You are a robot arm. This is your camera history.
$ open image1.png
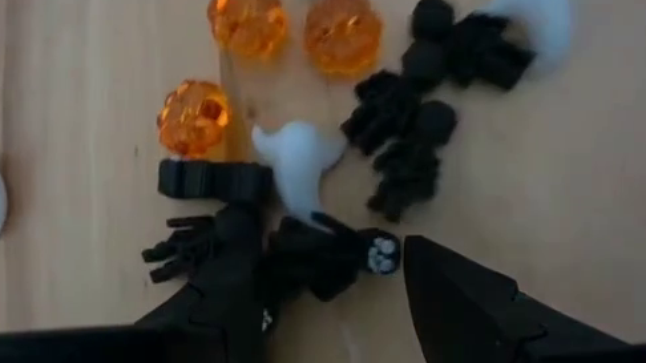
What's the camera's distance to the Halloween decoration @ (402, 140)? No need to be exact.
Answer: 5 inches.
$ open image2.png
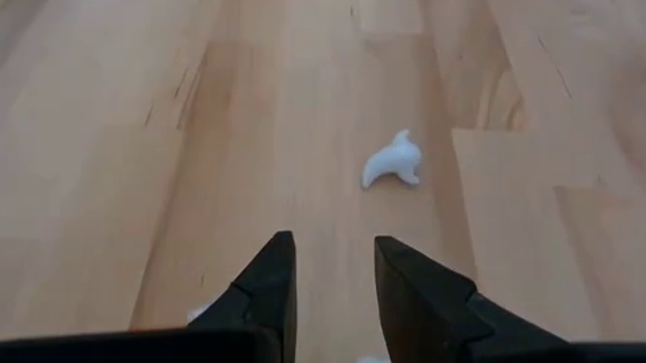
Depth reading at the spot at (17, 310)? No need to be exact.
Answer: 6 inches.
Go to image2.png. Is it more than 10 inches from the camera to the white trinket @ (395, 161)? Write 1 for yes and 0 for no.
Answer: 0
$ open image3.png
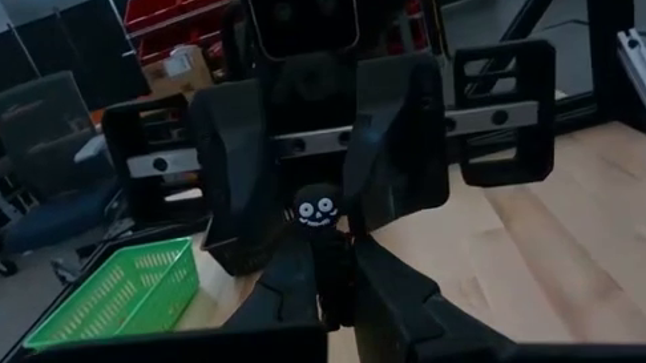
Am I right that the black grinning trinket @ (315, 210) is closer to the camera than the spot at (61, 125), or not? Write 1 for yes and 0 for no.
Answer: 1
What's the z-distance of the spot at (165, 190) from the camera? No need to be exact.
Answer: 8 inches.
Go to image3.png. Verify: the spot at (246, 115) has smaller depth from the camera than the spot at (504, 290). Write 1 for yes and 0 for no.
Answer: 1
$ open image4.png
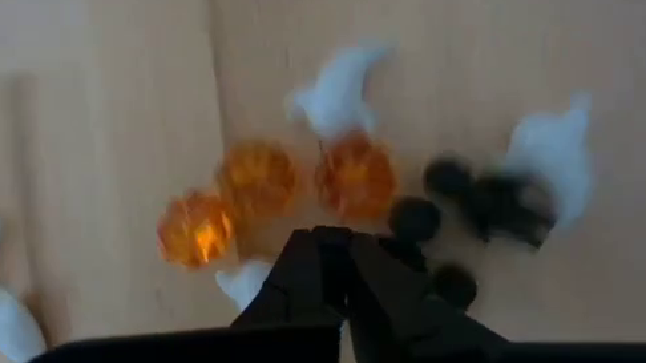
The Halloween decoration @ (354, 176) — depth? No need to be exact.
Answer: 5 inches.
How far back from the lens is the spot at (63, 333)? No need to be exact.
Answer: 6 inches.
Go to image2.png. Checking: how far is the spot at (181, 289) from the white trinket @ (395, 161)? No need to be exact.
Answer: 4 inches.
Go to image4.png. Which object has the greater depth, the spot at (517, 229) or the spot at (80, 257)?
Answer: The spot at (80, 257).
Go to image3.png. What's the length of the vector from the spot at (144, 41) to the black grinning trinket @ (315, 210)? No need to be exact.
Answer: 158 inches.
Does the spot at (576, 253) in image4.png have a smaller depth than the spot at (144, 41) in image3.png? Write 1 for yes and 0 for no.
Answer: 1
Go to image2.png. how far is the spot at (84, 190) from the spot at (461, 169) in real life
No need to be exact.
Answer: 7 inches.
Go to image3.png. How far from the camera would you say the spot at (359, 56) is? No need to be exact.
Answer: 8 inches.
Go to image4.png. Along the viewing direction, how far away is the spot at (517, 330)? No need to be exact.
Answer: 5 inches.
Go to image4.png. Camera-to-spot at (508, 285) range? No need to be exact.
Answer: 5 inches.
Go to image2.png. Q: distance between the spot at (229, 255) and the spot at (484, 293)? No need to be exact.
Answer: 4 inches.
